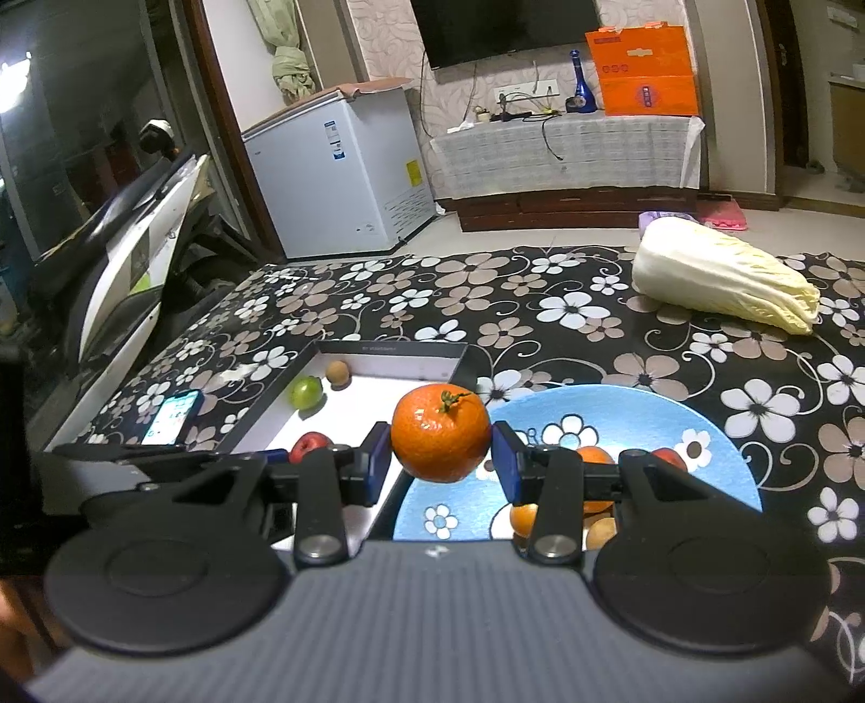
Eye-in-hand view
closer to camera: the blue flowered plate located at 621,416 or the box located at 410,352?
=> the blue flowered plate
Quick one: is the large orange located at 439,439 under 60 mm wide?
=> yes
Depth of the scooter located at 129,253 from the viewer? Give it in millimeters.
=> 892 mm
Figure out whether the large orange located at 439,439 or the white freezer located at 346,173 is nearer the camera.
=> the large orange
